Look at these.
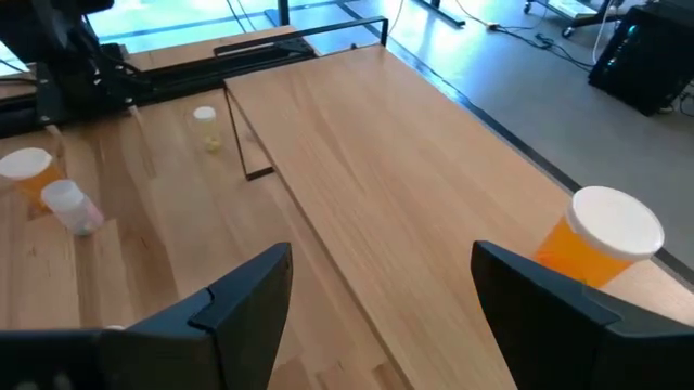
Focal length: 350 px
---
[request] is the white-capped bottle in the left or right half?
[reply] Left
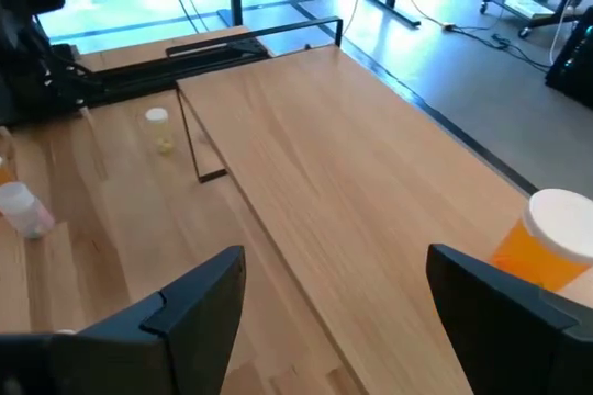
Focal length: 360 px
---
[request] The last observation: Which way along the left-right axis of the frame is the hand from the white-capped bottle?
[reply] Right
